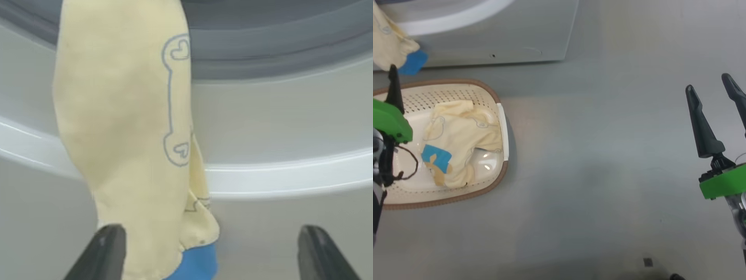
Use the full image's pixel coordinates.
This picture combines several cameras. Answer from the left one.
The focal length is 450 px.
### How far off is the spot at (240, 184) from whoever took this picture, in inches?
10.9 in.

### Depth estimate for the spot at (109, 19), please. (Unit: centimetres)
20.6 cm.

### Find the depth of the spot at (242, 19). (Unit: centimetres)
21.8 cm.

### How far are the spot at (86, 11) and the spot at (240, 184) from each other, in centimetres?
13.5 cm.

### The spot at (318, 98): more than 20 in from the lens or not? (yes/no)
No.

